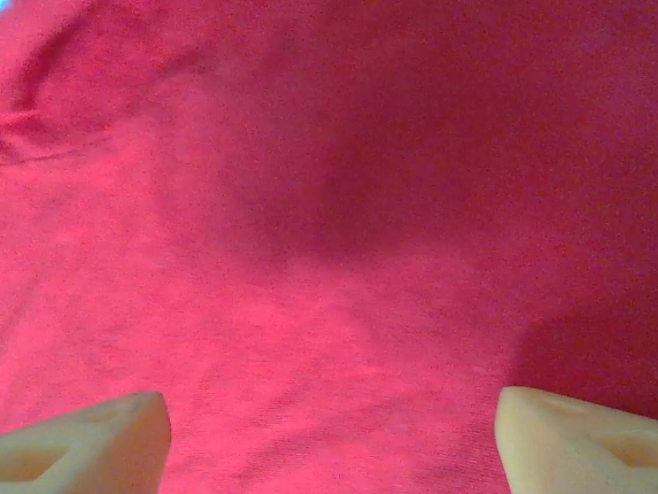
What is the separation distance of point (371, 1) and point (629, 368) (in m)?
0.10

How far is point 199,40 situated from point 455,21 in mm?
72

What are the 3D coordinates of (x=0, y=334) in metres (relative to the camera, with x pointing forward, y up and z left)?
(0.185, -0.037, 0.137)

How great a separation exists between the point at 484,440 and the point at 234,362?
0.240 ft

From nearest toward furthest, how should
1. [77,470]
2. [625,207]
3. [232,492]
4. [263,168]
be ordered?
[77,470] < [625,207] < [263,168] < [232,492]

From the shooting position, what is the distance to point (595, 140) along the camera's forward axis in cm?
9.1

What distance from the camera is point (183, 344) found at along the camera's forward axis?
0.14m

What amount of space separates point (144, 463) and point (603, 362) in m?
0.10

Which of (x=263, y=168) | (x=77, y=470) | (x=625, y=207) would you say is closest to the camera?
(x=77, y=470)

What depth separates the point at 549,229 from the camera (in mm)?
97

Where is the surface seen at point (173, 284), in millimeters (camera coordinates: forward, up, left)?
(143, -12, 49)

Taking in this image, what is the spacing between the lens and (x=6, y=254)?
176 mm

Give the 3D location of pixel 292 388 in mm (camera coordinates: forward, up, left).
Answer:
(130, -41, 11)

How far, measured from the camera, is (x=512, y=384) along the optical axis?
0.10 m

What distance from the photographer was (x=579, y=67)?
91 mm

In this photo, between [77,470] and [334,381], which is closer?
[77,470]

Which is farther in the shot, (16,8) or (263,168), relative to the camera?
(16,8)

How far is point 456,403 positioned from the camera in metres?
0.11

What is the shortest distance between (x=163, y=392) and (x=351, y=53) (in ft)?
0.40

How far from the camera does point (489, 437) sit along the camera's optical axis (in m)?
0.11

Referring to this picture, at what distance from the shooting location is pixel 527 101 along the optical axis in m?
0.10

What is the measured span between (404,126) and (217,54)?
5.9cm
